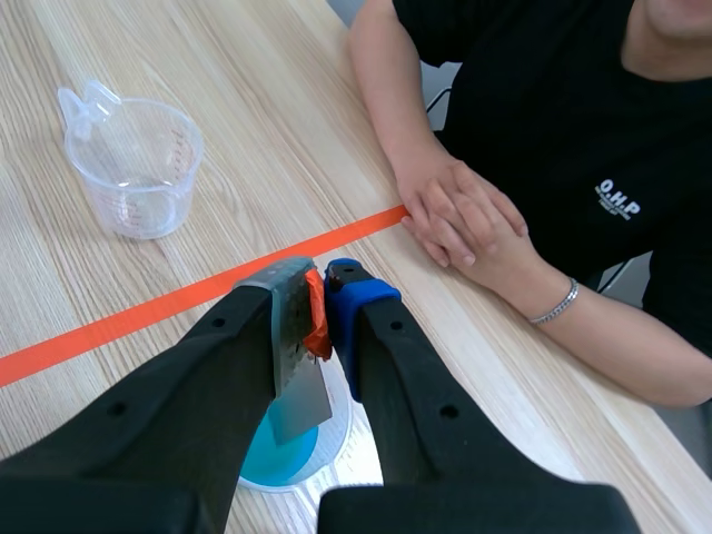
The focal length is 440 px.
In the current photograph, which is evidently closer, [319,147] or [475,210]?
[475,210]

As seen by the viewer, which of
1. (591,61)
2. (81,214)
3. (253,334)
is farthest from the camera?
(591,61)

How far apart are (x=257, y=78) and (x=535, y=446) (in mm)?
516

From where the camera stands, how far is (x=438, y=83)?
858 mm

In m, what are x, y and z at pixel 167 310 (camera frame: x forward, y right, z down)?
(0.357, -0.161, 0.038)

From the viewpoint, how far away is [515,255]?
0.457 m

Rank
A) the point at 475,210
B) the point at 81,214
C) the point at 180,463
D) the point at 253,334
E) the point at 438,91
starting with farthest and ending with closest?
the point at 438,91 → the point at 475,210 → the point at 81,214 → the point at 253,334 → the point at 180,463

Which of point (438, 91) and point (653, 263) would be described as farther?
point (438, 91)

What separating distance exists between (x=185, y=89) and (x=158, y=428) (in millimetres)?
500

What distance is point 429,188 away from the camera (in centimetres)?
45.8

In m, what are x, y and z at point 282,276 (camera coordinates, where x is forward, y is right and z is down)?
(0.112, -0.021, 0.003)

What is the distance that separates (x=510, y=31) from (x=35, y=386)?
0.581 meters

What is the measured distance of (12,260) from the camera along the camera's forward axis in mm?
332

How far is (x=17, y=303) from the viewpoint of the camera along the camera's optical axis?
0.320 metres

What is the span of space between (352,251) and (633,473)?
1.231ft

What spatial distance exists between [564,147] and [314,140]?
0.976ft

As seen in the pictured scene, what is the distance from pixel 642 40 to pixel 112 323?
553 mm

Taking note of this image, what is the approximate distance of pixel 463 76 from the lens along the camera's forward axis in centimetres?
58.6

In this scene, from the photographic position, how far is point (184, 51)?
0.507 meters

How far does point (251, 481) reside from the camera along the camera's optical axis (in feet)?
0.956

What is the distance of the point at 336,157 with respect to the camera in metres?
0.514

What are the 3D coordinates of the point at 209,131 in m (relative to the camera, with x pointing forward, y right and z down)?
(0.464, -0.164, -0.142)

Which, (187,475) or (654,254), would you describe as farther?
(654,254)
